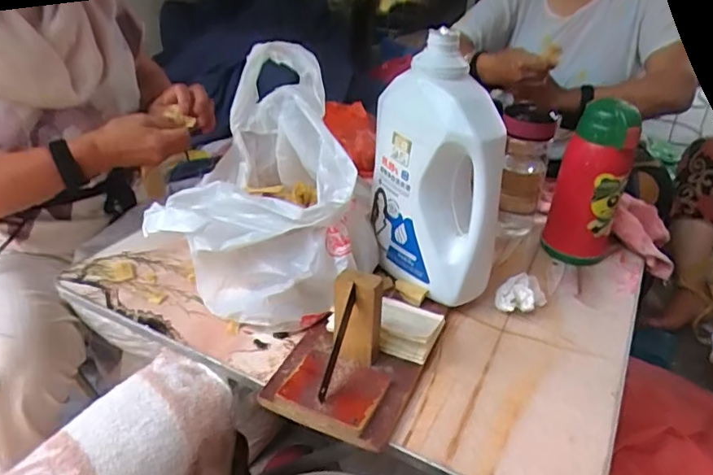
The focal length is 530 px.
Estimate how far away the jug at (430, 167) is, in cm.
55.6
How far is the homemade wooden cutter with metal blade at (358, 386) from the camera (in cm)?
46.0
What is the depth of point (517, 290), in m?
0.57
